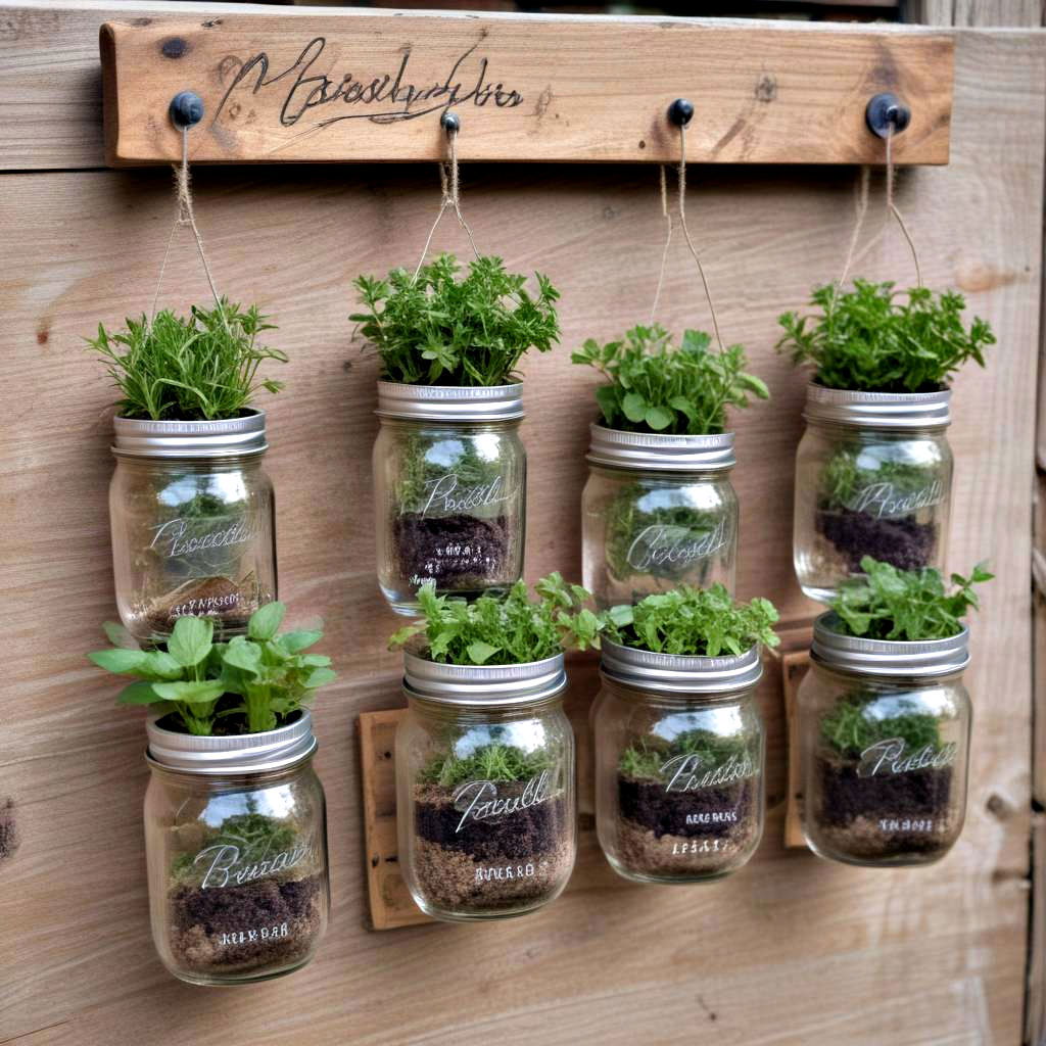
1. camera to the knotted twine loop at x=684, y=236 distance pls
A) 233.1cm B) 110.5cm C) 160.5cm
B)
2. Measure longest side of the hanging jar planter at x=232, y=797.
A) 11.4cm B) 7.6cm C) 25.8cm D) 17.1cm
D)
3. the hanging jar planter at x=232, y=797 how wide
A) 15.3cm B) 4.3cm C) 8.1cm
C)
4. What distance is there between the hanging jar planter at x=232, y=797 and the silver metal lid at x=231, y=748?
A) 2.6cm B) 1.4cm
A)
